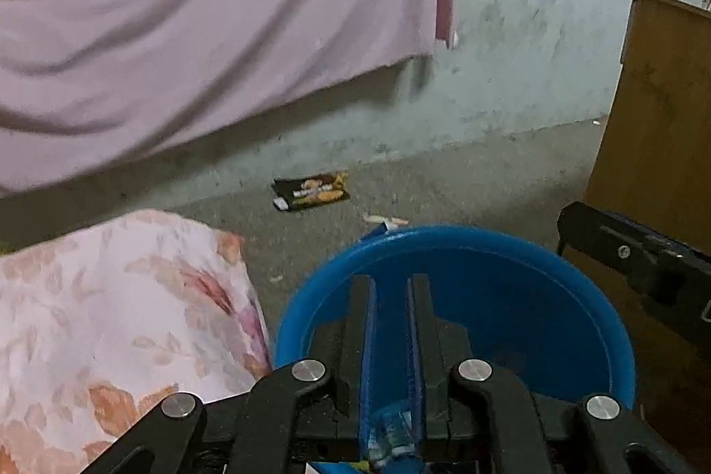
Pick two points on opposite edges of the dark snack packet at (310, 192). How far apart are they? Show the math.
Real span ≈ 22.1 cm
Edges: (272, 197), (344, 188)
Span in the image = √((344 − 272)² + (197 − 188)²) = 73 px
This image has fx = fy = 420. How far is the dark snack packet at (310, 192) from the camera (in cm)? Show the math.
Distance from the camera = focal length × real span ÷ span in the image = 420 × 22.1 ÷ 73 = 127.2 cm
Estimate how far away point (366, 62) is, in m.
1.132
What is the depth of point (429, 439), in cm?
6.4
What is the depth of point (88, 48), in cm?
75.5
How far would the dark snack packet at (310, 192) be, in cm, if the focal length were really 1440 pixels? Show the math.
Distance from the camera = focal length × real span ÷ span in the image = 1440 × 22.1 ÷ 73 = 435.9 cm
